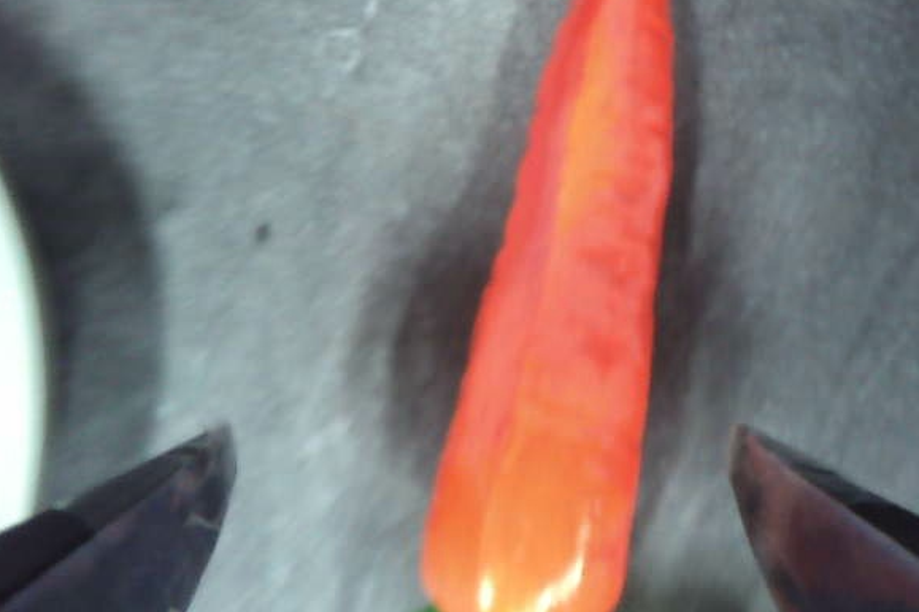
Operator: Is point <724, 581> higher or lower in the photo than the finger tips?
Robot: Lower
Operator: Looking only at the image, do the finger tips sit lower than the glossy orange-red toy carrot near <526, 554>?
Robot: No
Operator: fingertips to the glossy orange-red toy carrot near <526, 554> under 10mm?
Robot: No
